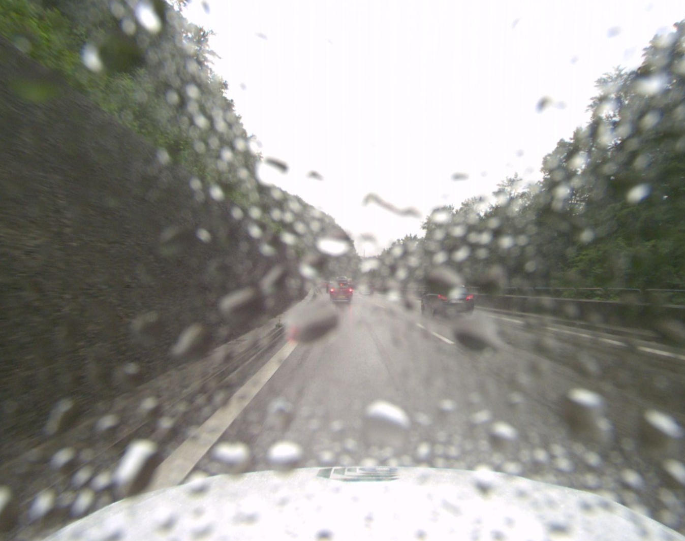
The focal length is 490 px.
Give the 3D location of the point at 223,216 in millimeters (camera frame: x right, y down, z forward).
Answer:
(-3608, -1623, 15185)

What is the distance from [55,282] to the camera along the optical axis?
18.0 ft

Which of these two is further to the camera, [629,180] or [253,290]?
[629,180]

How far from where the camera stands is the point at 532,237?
5682cm

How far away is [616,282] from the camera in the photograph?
24035 millimetres

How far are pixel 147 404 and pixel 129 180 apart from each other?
169 inches

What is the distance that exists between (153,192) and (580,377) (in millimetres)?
8319

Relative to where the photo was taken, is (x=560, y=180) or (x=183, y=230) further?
(x=560, y=180)

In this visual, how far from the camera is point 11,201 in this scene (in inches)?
205

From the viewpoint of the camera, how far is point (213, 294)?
38.0ft

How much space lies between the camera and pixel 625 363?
8914 millimetres

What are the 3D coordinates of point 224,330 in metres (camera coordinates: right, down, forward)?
(-2.72, 1.40, 11.53)

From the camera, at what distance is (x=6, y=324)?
14.9ft

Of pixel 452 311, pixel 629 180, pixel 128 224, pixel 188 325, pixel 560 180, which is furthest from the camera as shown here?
pixel 560 180

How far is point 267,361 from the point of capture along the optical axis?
32.2 feet

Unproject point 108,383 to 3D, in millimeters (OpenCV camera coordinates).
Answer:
(-2835, 1361, 6011)

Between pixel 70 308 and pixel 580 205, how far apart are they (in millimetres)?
47935

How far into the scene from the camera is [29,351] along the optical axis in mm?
4799

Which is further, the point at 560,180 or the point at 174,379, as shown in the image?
the point at 560,180

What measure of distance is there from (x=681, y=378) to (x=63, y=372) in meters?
8.49

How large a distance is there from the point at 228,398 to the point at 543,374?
16.2ft

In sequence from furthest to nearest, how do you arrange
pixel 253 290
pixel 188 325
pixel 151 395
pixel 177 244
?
1. pixel 253 290
2. pixel 177 244
3. pixel 188 325
4. pixel 151 395

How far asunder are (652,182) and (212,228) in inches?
983
